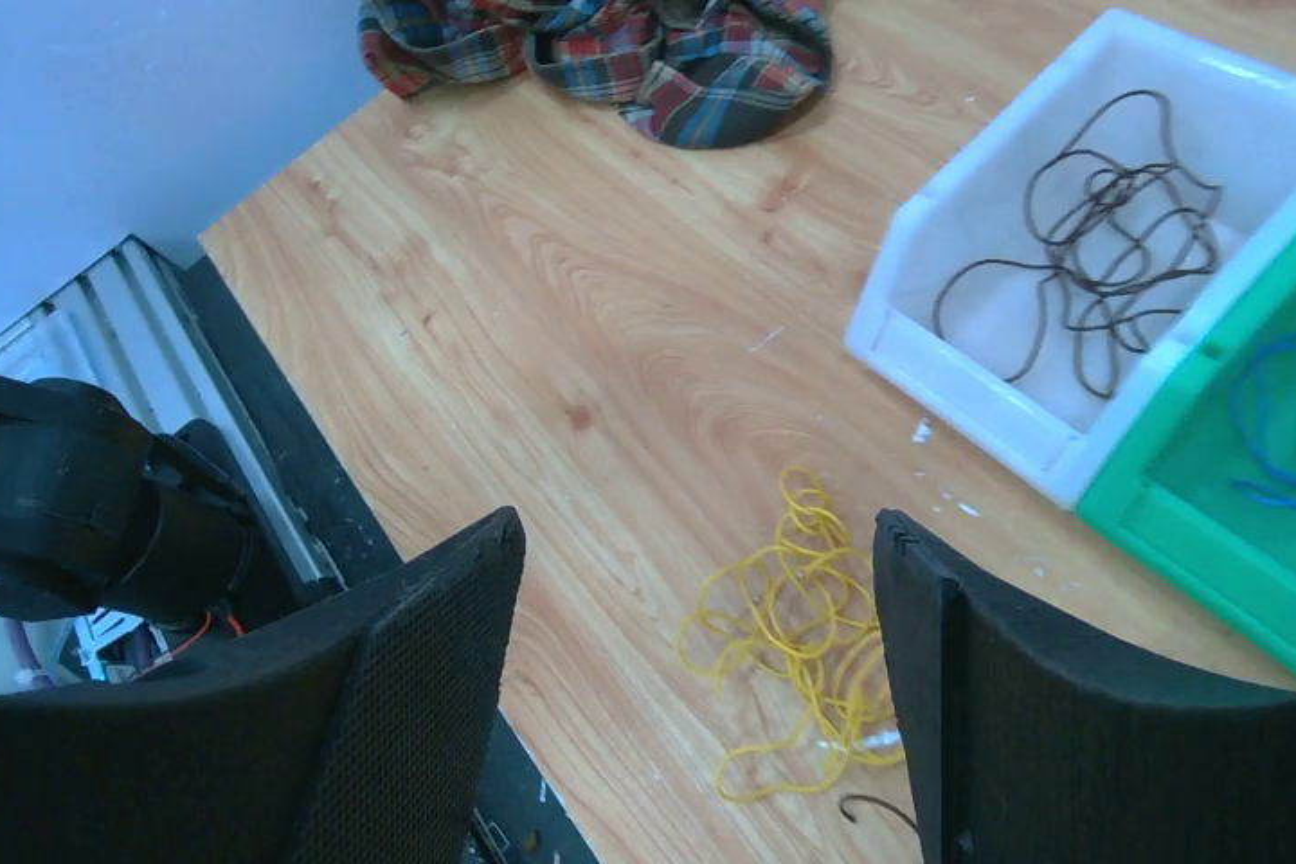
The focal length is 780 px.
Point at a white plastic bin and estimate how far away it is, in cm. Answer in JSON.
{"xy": [1275, 134], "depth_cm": 30.9}
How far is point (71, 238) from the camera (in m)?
0.55
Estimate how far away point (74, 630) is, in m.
0.42
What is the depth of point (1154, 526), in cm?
27.7
